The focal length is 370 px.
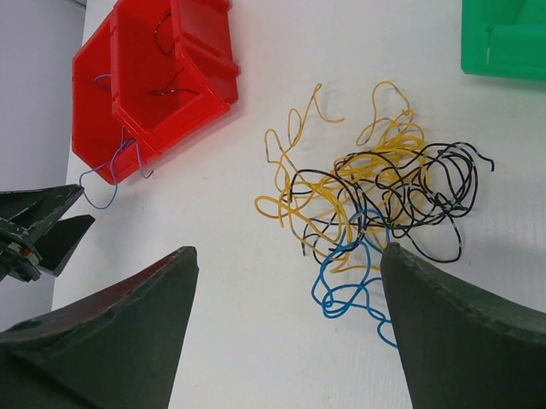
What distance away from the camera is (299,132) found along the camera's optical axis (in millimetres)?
336

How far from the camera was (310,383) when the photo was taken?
0.296 metres

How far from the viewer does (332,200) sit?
29.9cm

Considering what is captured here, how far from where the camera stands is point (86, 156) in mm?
486

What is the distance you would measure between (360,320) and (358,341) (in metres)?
0.015

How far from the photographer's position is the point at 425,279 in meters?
0.100

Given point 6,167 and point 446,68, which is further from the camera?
point 6,167

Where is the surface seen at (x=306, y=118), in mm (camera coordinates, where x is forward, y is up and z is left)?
(332, 78, -31)

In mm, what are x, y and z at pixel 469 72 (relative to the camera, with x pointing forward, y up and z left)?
(214, 80, -118)

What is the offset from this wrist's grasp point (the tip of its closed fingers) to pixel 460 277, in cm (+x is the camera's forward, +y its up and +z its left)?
(8.1, -2.8, -11.4)

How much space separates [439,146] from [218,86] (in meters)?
0.224

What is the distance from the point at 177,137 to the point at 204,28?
115 mm

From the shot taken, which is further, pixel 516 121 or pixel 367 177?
pixel 367 177

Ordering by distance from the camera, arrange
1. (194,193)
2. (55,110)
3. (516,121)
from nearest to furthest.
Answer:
1. (516,121)
2. (194,193)
3. (55,110)

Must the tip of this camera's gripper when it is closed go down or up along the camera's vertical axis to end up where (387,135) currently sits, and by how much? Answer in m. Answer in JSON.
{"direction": "up", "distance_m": 0.071}

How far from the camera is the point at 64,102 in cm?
77.1

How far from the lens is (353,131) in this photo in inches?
11.70

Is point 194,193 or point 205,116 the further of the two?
point 194,193

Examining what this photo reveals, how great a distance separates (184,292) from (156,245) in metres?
0.360

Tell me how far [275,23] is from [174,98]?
0.520 feet

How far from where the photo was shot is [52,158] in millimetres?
751

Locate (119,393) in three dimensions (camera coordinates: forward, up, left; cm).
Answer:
(8.3, -4.2, 3.4)

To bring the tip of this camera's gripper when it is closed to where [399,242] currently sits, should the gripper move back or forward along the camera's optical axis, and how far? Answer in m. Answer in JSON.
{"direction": "forward", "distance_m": 0.110}

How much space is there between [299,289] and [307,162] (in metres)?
0.111

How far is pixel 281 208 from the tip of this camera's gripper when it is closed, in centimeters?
19.1

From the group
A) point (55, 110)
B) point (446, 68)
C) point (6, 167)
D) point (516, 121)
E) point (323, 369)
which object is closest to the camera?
point (516, 121)

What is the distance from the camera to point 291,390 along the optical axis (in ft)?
1.009
